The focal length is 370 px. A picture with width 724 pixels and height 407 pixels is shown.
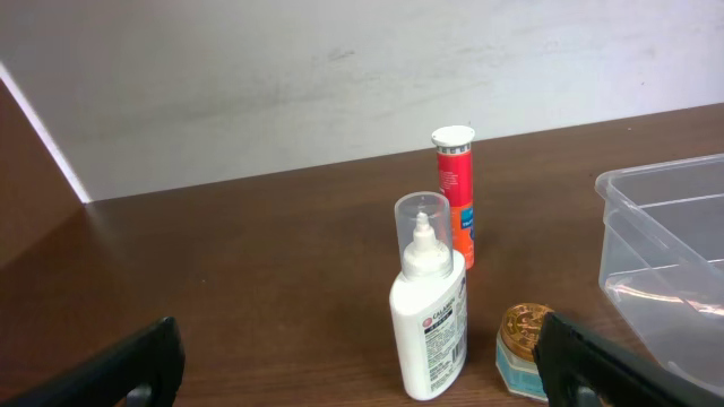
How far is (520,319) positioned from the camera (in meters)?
0.23

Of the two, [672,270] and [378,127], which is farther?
[378,127]

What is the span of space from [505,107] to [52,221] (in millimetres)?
792

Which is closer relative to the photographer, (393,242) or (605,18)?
(393,242)

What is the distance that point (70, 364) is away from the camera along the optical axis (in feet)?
1.12

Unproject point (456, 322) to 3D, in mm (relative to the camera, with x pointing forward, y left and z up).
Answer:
(226, -57, -73)

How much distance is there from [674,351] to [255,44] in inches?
23.45

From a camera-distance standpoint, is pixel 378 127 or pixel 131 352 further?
pixel 378 127

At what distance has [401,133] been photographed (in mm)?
622

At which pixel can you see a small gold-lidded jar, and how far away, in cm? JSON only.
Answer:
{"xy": [523, 344], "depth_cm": 22.6}

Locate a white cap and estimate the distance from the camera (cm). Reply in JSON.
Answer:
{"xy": [454, 137], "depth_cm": 29.3}

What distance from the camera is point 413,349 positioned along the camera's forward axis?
0.721 feet

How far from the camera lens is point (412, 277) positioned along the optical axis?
0.21 metres

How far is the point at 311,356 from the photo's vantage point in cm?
29.8

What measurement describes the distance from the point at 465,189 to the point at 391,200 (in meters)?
0.19

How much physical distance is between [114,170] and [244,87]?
0.994 feet

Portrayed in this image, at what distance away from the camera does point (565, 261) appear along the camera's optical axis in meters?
0.34

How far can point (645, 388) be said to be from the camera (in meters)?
0.06

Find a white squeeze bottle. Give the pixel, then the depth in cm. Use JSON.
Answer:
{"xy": [429, 305], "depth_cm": 20.4}

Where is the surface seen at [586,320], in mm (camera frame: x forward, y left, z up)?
(281, -172, -90)
